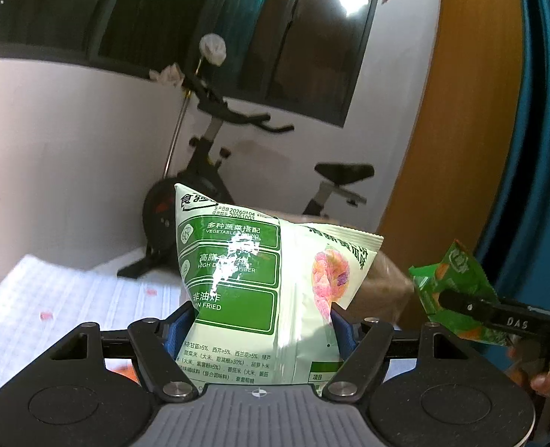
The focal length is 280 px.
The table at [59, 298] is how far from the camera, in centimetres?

37.2 centimetres

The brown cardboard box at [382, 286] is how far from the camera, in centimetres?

29.8 centimetres

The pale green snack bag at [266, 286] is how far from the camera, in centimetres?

12.2 centimetres

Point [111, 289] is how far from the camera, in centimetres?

46.1 centimetres

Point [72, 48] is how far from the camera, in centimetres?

72.7 centimetres

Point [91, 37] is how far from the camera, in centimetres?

78.2 centimetres

